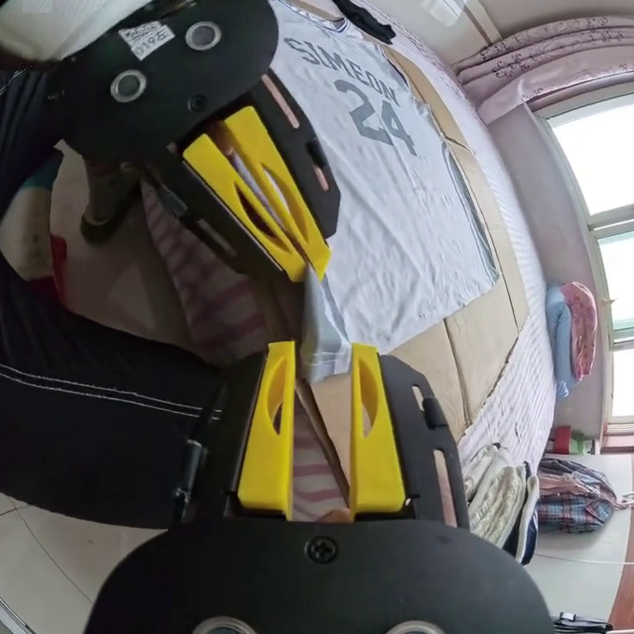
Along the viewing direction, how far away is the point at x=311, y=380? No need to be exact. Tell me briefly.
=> Measured from the camera, the point at x=311, y=380 is 27 centimeters away.
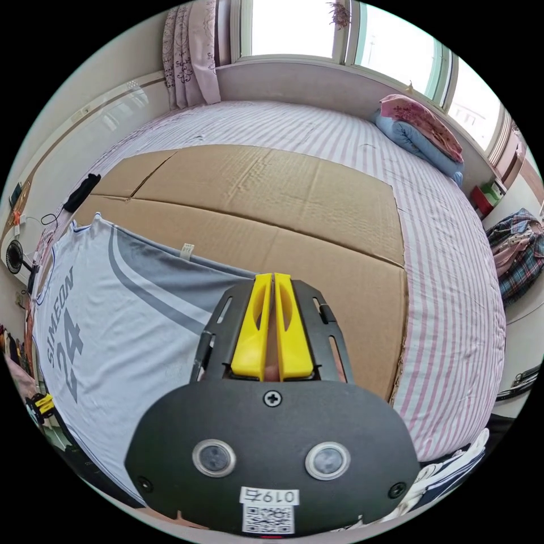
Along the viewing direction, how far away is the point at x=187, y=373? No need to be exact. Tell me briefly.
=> Measured from the camera, the point at x=187, y=373 is 20 centimeters away.
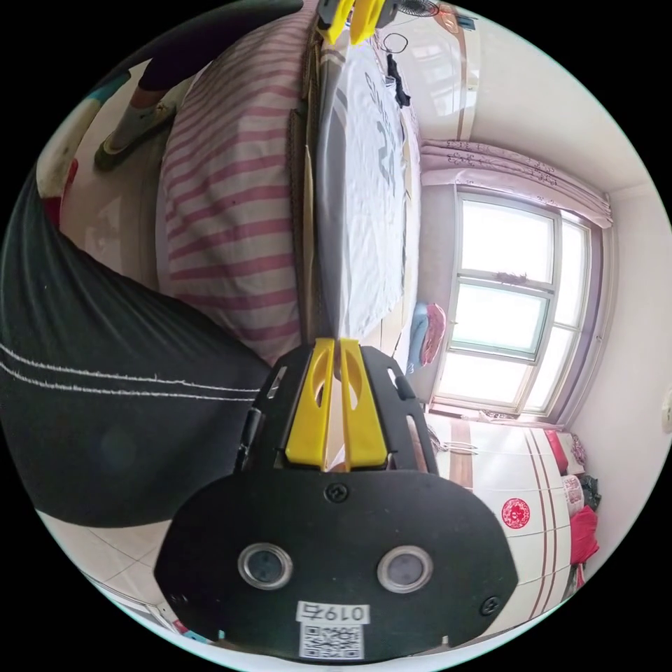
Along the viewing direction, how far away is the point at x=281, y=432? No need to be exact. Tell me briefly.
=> Measured from the camera, the point at x=281, y=432 is 7 centimeters away.
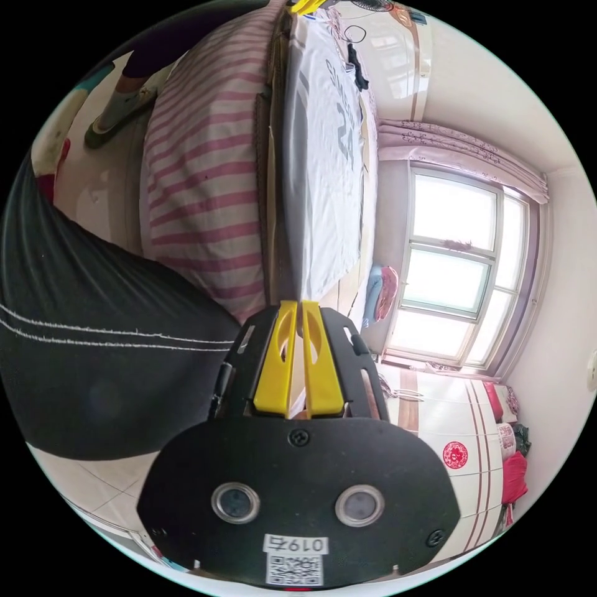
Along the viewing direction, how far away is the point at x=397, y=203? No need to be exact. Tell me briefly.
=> Measured from the camera, the point at x=397, y=203 is 198 centimeters away.
